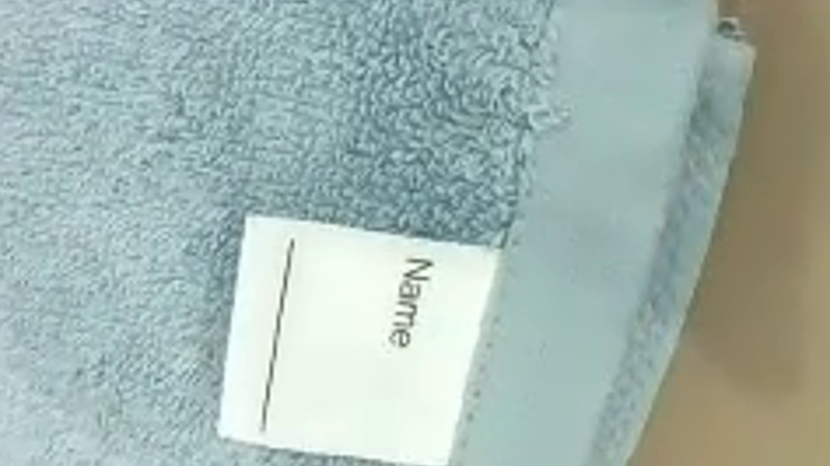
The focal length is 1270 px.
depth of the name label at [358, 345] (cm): 16.7
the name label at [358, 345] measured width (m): 0.033
